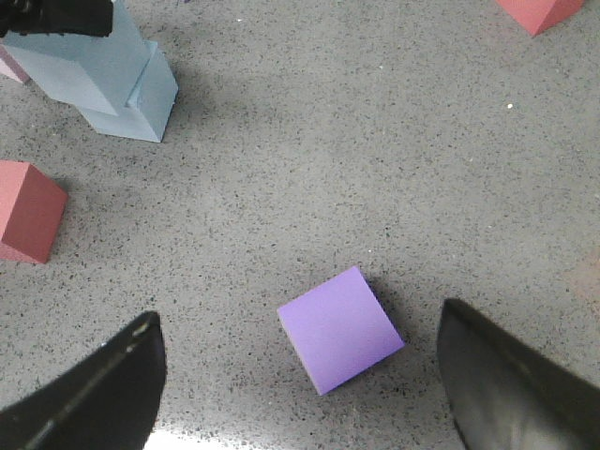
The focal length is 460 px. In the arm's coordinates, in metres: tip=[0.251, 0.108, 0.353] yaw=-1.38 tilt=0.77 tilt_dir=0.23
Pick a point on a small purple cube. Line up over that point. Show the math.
Small purple cube: at (340, 332)
Where the gripper would land: (320, 385)
Gap right in the picture ≈ 0.014 m
Gap up in the picture ≈ 0.031 m
Picture right, in the arm's axes = (cos(yaw), sin(yaw)) = (cos(-1.38), sin(-1.38)) = (0.190, -0.982)
Picture up, in the arm's axes = (-sin(yaw), cos(yaw)) = (0.982, 0.190)
Move = gap right × picture right + gap up × picture up = 0.014 × (0.190, -0.982) + 0.031 × (0.982, 0.190) = (0.033, -0.008) m
New position = tip + move = (0.251, 0.108) + (0.033, -0.008) = (0.284, 0.100) m
Distance to move = √(0.033² + (-0.008)²) = 0.034 m
Lined up to begin with (within 0.02 m)? 0.034 ≥ 0.02, so no
